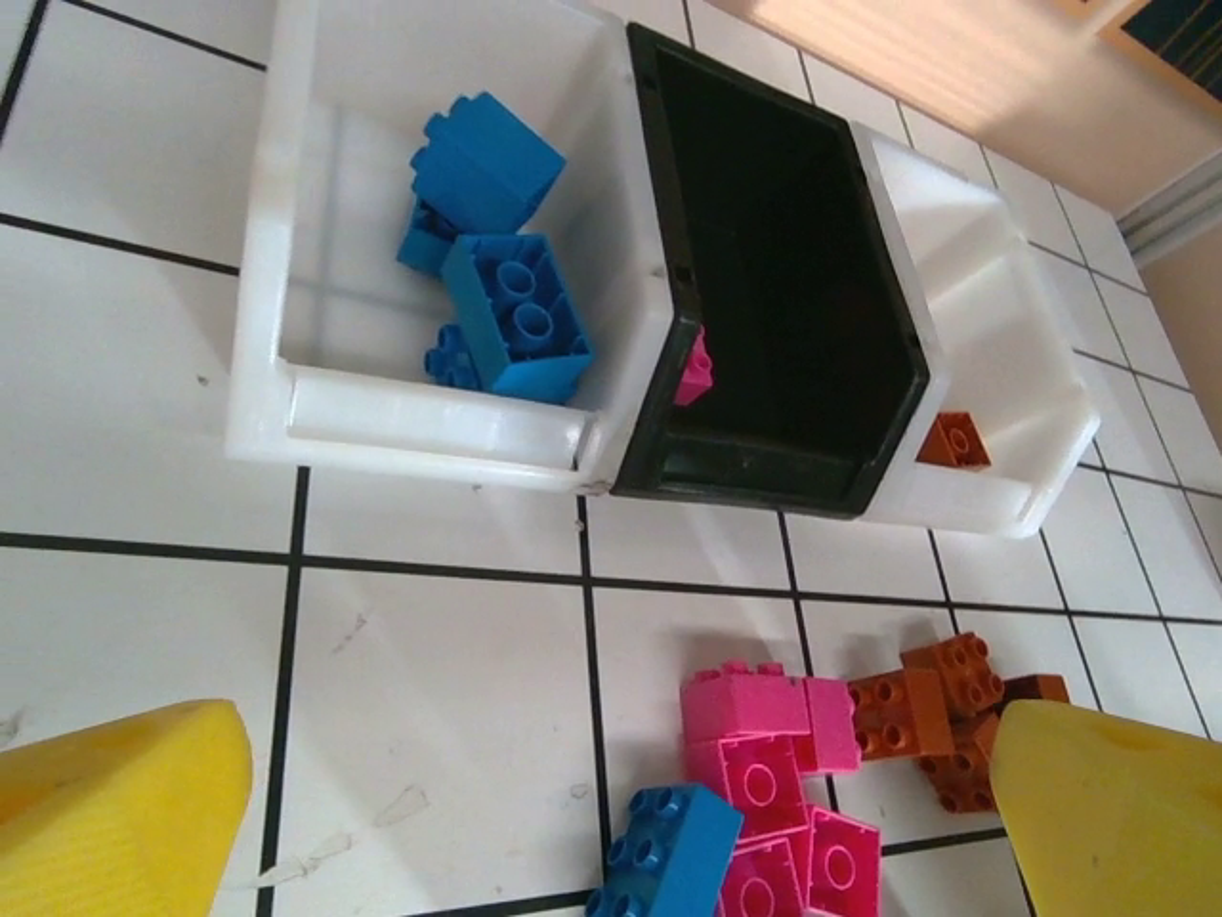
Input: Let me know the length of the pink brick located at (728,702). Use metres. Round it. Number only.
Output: 0.04
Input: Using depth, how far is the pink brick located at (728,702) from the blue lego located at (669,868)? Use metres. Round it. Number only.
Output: 0.06
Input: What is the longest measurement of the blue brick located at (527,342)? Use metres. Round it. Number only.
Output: 0.06
